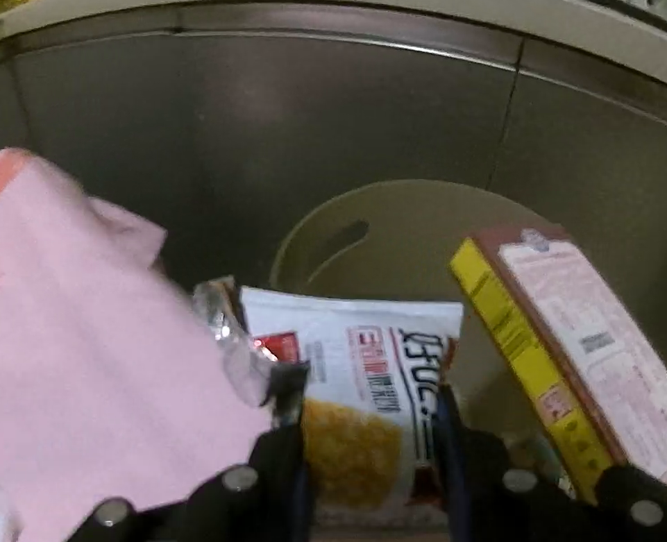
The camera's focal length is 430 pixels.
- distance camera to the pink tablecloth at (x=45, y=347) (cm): 17
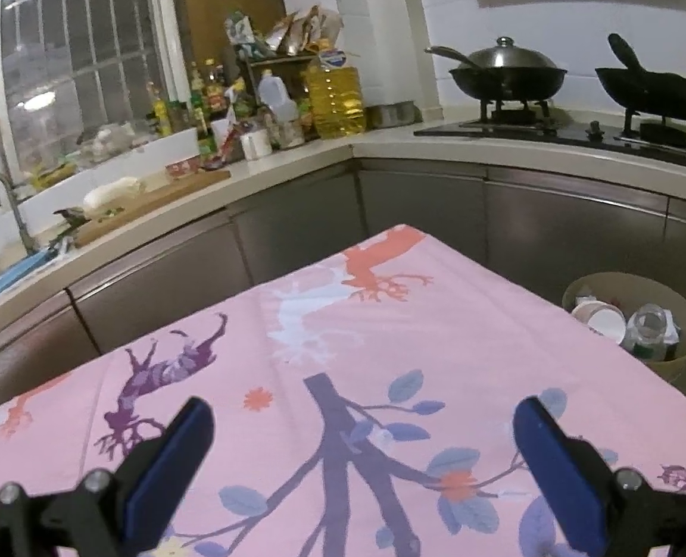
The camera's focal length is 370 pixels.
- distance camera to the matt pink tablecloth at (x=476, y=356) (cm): 34
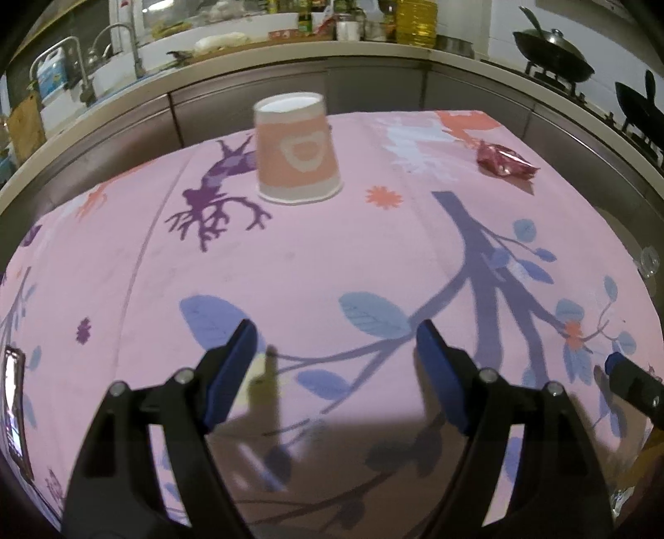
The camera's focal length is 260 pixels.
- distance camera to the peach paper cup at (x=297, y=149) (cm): 18
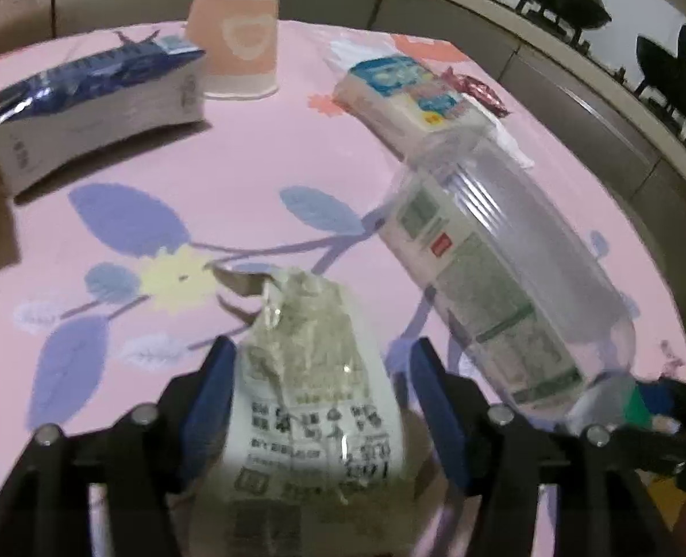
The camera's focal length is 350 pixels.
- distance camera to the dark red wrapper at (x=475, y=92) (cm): 29
